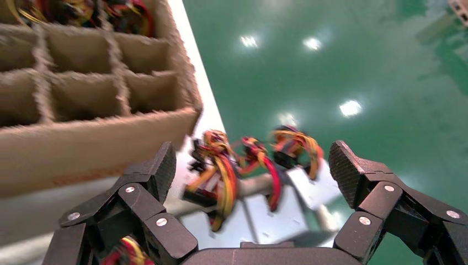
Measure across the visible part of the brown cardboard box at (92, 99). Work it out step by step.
Actual size ≈ 23.9 cm
Edge pixels: (81, 28), (105, 176)
Apparent size = √((105 − 81)² + (176 − 28)²) = 150 px
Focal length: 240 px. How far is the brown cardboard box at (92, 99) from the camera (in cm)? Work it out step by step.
Distance = focal length × actual size ÷ apparent size = 240 × 23.9 ÷ 150 = 38.2 cm
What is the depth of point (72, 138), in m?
0.29
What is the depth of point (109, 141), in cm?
32.4
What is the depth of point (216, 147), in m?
0.32
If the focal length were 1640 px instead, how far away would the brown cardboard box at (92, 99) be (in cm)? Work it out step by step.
Distance = focal length × actual size ÷ apparent size = 1640 × 23.9 ÷ 150 = 261.3 cm
